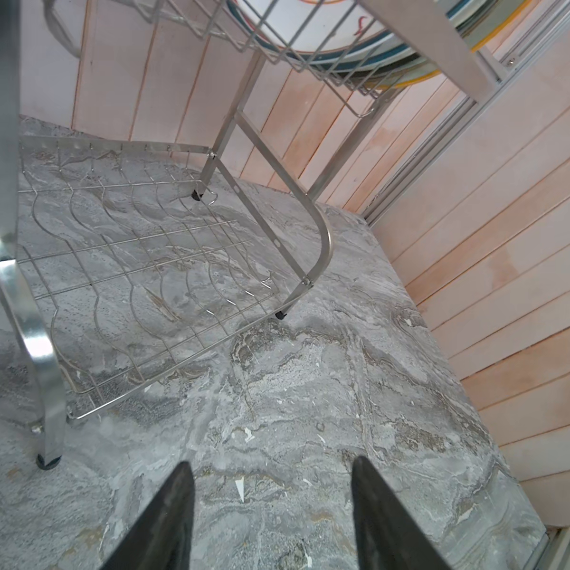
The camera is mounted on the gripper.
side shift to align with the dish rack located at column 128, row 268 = Left by 17.0 centimetres
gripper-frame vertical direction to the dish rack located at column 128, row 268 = Down
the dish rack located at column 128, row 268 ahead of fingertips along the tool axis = 28.2 centimetres
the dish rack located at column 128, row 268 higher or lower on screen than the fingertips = Higher
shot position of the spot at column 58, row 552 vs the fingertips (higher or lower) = Lower
